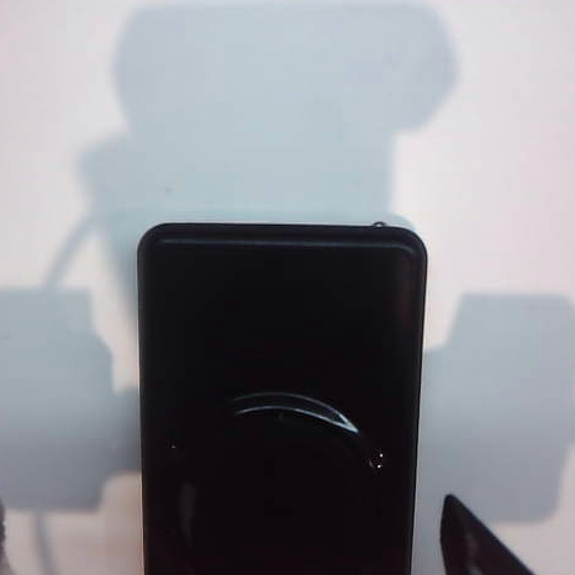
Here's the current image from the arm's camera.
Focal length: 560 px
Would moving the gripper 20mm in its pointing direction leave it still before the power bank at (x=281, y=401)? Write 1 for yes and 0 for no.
1
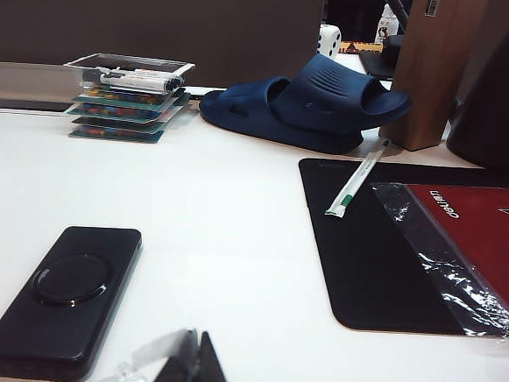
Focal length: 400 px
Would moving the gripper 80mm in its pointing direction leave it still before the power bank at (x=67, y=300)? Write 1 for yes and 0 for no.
1
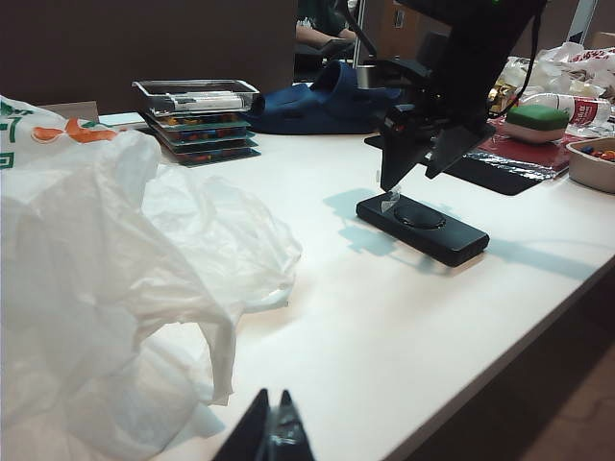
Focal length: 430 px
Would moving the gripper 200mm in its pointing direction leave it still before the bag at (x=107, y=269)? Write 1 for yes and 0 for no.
0
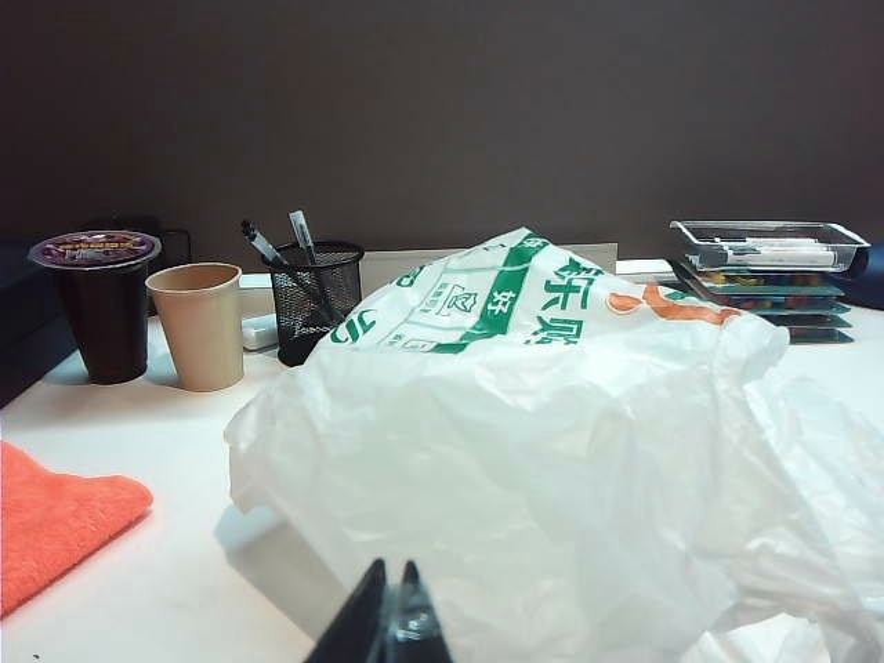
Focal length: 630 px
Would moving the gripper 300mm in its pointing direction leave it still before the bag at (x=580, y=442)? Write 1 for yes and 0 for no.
0
